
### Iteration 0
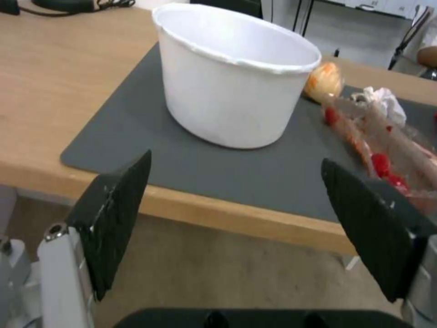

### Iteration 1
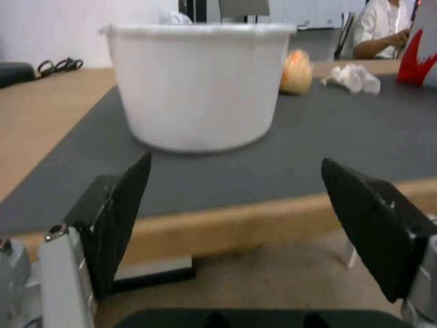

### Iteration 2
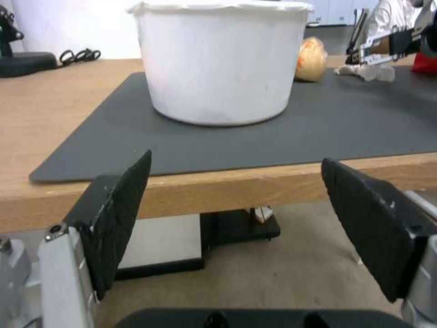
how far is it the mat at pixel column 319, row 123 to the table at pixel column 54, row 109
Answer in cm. 33 centimetres
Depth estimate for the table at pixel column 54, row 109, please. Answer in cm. 29 centimetres
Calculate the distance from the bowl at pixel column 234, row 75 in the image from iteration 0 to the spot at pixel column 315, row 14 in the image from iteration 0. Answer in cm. 308 centimetres
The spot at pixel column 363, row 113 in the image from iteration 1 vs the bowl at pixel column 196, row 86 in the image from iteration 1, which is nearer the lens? the bowl at pixel column 196, row 86 in the image from iteration 1
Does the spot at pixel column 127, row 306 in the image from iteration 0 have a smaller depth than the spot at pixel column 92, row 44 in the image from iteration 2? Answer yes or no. no
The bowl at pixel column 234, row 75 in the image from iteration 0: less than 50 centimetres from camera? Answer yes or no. yes
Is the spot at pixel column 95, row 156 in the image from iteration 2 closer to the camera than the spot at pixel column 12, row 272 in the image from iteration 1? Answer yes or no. no
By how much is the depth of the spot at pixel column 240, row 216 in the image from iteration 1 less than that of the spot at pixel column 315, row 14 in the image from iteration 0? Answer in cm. 257 centimetres
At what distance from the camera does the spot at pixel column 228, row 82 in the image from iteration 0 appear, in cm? 22 centimetres
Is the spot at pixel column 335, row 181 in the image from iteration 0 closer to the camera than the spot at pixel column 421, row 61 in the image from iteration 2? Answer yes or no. yes
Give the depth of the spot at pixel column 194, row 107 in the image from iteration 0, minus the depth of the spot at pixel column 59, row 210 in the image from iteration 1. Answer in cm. 10 centimetres
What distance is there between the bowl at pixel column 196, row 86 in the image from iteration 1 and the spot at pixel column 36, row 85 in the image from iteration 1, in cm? 49 centimetres
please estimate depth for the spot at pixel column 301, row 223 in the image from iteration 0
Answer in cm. 22 centimetres
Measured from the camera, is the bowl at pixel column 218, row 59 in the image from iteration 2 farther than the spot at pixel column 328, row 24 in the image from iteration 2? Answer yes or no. no
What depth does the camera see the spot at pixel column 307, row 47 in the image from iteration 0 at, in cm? 31 centimetres
